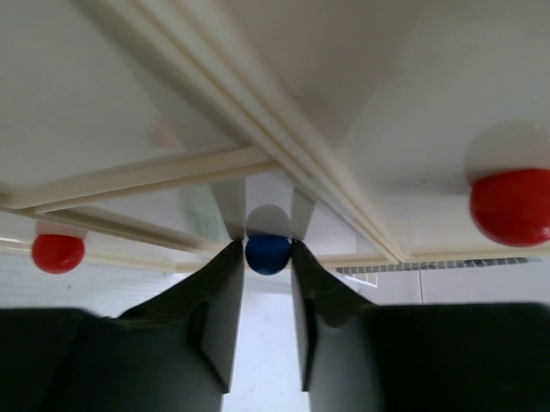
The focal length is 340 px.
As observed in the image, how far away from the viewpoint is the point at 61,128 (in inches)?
2.05

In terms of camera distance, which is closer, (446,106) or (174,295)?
(446,106)

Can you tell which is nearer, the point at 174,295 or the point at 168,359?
the point at 168,359

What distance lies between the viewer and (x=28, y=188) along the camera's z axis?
0.08 meters

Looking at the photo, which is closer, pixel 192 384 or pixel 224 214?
pixel 192 384

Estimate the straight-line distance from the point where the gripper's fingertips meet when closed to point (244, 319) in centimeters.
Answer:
20.7

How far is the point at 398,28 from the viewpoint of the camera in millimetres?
34

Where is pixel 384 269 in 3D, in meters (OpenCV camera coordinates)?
(0.106, 0.059, 0.333)

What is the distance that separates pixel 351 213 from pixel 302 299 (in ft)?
0.09

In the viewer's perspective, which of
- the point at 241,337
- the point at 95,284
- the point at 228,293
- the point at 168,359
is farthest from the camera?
the point at 241,337

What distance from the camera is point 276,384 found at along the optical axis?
1.229 ft

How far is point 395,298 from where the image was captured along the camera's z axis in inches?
30.12

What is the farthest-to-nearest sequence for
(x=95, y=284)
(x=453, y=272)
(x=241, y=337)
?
(x=453, y=272)
(x=241, y=337)
(x=95, y=284)

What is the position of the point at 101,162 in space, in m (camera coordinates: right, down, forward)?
(-0.034, -0.009, 0.064)

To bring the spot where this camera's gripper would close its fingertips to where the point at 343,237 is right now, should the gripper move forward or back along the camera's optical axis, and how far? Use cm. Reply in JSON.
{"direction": "back", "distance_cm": 1.9}

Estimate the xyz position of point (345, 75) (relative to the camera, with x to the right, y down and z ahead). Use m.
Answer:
(0.008, -0.016, 0.040)

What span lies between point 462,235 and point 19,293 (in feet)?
0.66

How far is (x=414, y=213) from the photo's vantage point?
0.327 ft

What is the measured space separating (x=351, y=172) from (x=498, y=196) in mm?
31

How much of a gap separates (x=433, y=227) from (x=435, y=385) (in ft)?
0.32

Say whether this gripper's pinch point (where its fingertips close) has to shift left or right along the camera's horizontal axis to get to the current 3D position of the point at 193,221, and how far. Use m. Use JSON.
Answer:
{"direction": "left", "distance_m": 0.022}

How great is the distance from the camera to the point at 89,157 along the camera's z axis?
62 mm

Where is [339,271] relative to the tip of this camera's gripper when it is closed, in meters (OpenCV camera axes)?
(0.069, 0.046, 0.193)

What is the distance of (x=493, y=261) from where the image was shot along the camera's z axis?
278mm

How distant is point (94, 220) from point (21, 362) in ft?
0.27

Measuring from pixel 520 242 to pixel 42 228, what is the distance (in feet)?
0.48

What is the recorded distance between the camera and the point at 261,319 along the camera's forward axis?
14.38 inches
